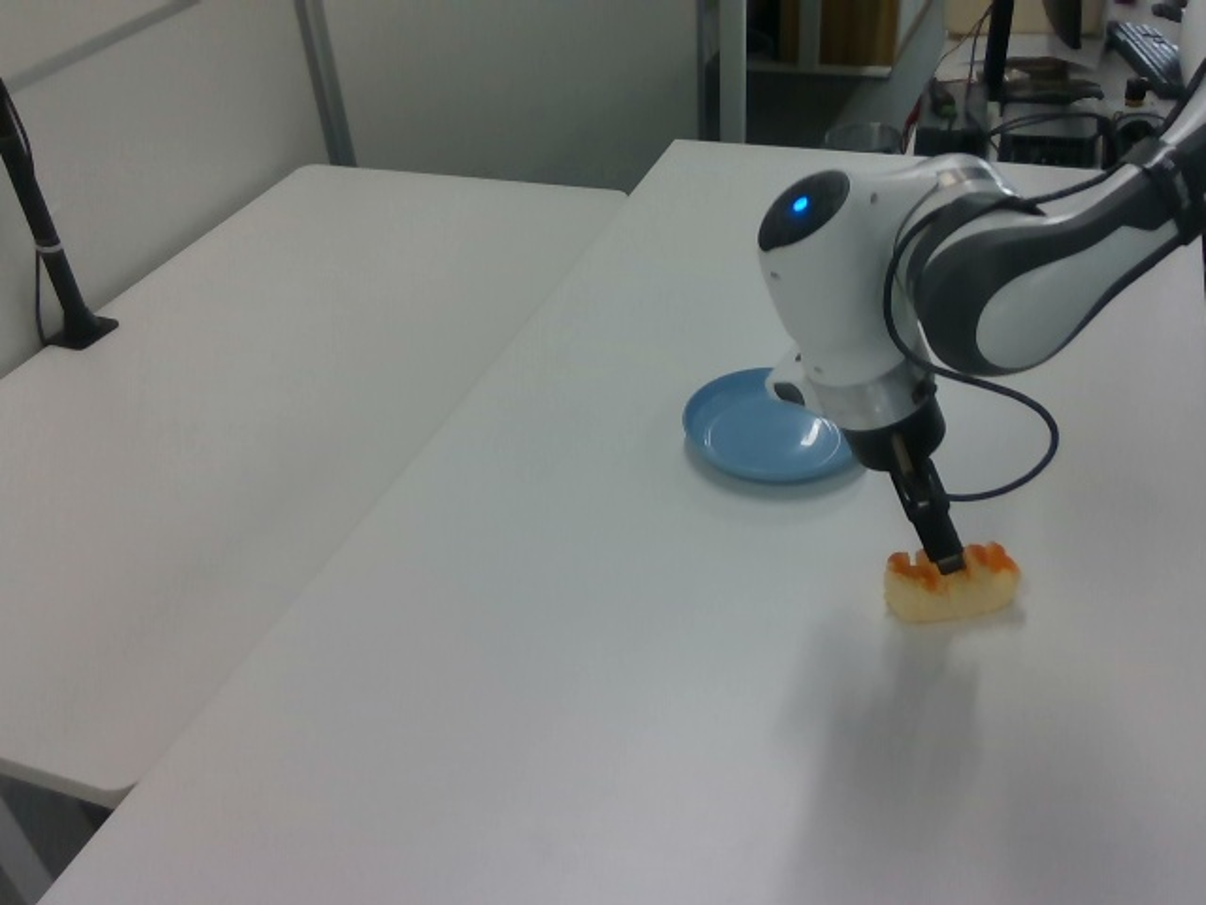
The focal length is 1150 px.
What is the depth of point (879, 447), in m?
0.869
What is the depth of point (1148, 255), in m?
0.697
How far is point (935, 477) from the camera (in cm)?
90.4
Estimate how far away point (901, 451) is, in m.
0.866
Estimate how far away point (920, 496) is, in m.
0.876
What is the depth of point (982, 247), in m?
0.697
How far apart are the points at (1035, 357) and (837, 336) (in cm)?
13.4
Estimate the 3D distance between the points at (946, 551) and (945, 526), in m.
0.027
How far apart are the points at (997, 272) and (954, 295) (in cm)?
2.8
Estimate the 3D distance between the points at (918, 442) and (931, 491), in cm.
4.9
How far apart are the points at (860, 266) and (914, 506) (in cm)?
20.7
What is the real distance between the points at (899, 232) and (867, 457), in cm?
18.6
